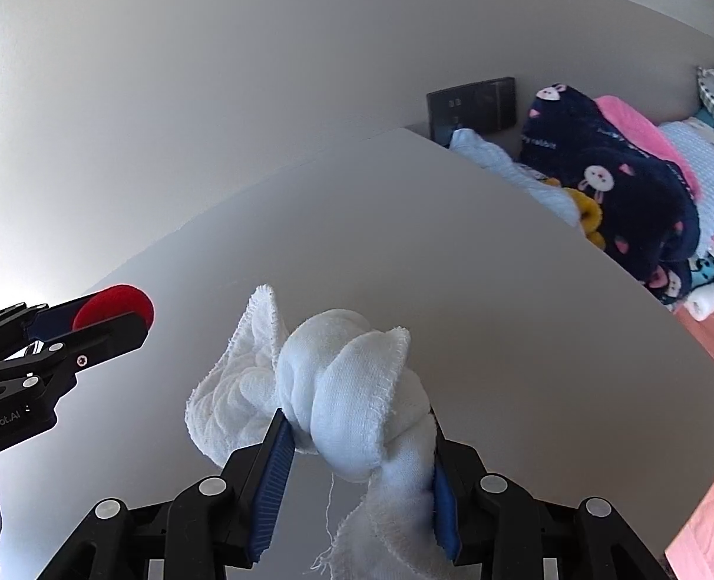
Prompt: depth of the spot at <584, 124>
Response: 0.396 m

Prompt: What's the distance to the white cloth near <349, 396> from the camera position?
Response: 0.093 m

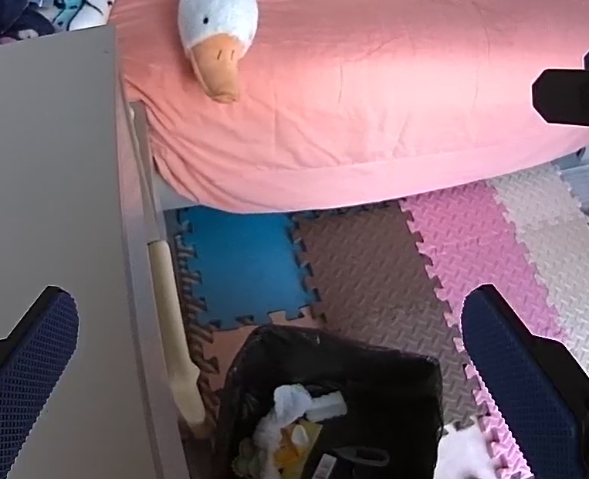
Prompt: depth of the pink bed near <387, 49>
Response: 0.845 m

Prompt: What's the distance to the spot at <448, 248> from the camera position?
Response: 1.151 m

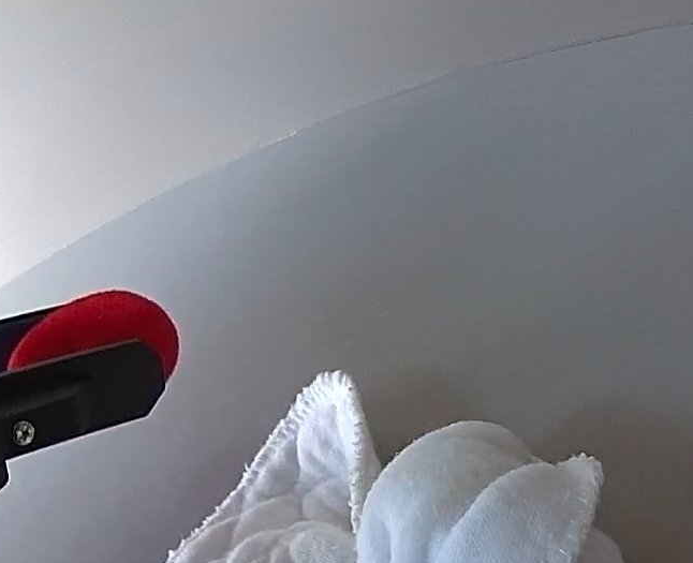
Prompt: depth of the spot at <40, 98>
Response: 0.285 m

Prompt: What's the distance to the spot at <588, 324> from the camera position?
Response: 0.176 m

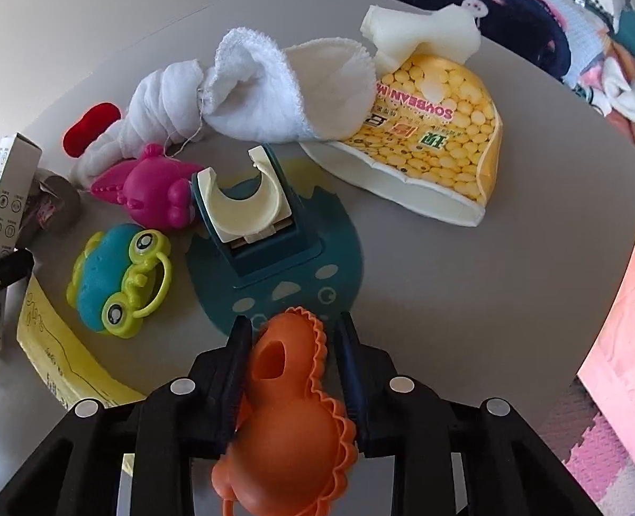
Prompt: depth of the yellow soybean packet near <436, 126>
Response: 0.151 m

Prompt: What's the distance to the spot at <68, 354> from the camera position?
Response: 0.110 m

